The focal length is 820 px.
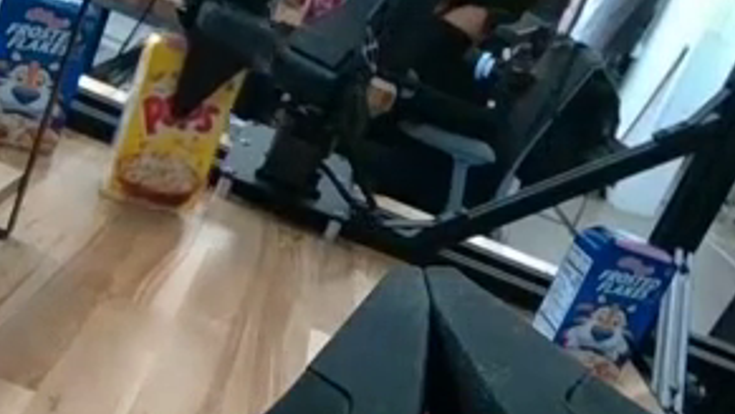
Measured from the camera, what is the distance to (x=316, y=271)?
2.236 ft

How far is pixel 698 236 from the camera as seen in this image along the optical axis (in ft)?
2.592

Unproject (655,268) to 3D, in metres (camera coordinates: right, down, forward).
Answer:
(0.240, 0.051, 0.688)

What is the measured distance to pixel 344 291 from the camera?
668 millimetres

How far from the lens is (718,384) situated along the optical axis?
838 millimetres

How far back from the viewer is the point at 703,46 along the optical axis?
4.886m

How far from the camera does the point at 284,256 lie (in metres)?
0.682

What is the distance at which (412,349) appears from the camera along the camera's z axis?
8.0 centimetres

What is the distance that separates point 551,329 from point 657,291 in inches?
3.73

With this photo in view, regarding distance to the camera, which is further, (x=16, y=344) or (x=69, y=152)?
(x=69, y=152)

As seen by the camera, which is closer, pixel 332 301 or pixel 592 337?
pixel 332 301

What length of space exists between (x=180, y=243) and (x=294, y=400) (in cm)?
56.7

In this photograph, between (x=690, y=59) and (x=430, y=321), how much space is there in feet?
17.302

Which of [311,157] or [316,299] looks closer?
[316,299]

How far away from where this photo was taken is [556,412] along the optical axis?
6.8cm

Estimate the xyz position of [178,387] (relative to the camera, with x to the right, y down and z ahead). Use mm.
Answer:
(-104, 98, 452)

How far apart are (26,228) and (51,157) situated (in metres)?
0.141

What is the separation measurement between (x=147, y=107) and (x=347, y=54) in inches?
7.38

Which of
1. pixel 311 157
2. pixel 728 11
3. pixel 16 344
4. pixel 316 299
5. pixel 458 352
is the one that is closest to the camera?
pixel 458 352

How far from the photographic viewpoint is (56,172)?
0.642 meters

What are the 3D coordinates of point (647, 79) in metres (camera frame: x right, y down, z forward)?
(1.710, -0.782, 4.976)

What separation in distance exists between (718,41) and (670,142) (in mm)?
4579

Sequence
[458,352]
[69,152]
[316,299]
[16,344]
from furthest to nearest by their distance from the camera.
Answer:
[69,152] > [316,299] > [16,344] > [458,352]
